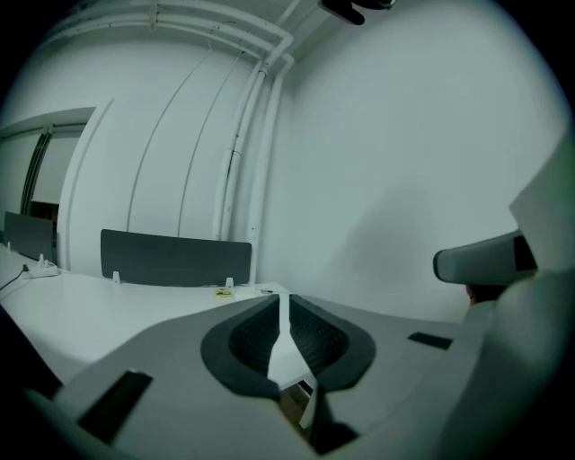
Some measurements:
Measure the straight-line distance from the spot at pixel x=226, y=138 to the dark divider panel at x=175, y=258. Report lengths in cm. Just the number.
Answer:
77
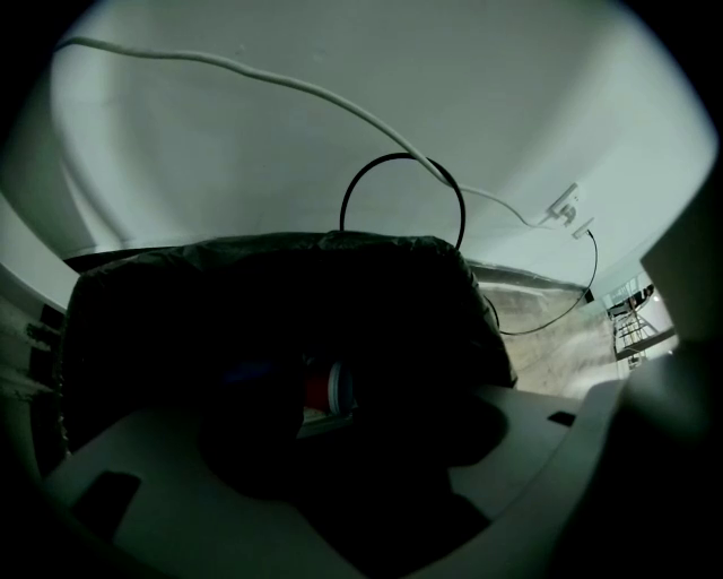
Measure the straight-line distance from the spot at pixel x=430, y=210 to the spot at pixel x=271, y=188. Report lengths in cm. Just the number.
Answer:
26
